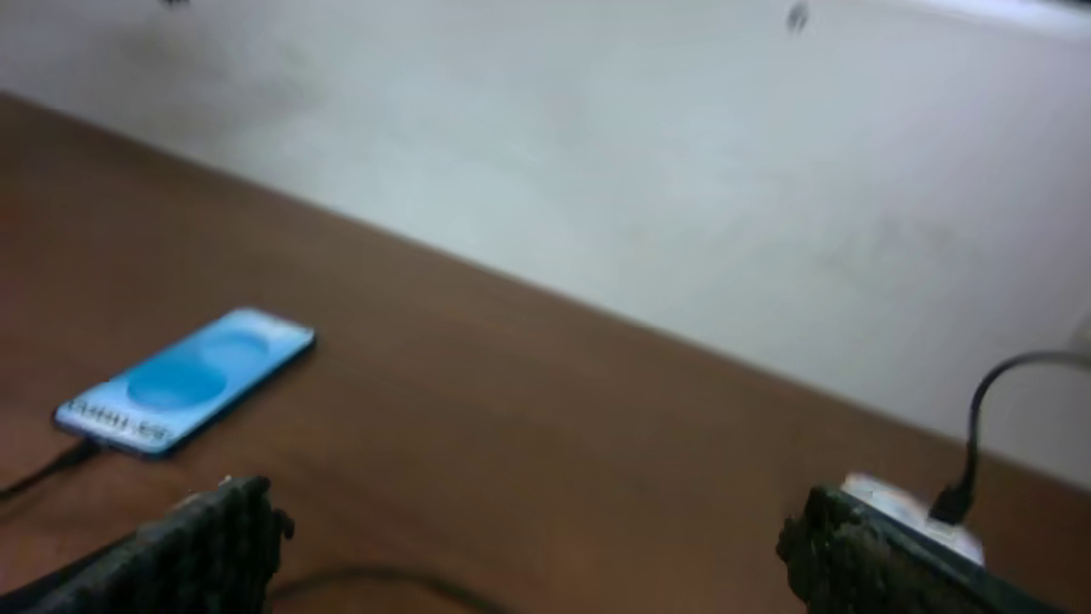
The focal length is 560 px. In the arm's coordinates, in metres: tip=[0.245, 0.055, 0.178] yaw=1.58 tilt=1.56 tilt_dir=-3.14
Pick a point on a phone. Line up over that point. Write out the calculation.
Phone: pixel (145, 408)
Going straight down, the gripper lands: below the picture
Gap right in the picture: about -0.207 m
Gap up in the picture: about 0.205 m
Picture right, in the arm's axes = (cos(yaw), sin(yaw)) = (cos(1.58), sin(1.58)) = (-0.009, 1.000)
Picture up, in the arm's axes = (-sin(yaw), cos(yaw)) = (-1.000, -0.009)
Move = gap right * picture right + gap up * picture up = -0.207 * (-0.009, 1.000) + 0.205 * (-1.000, -0.009) = (-0.203, -0.209) m
Target = tip + move = (0.245, 0.055) + (-0.203, -0.209) = (0.042, -0.154) m
Distance to move = sqrt((-0.203)^2 + (-0.209)^2) = 0.291 m
Lined up before the move (within 0.02 m)? 0.291 >= 0.02, so no
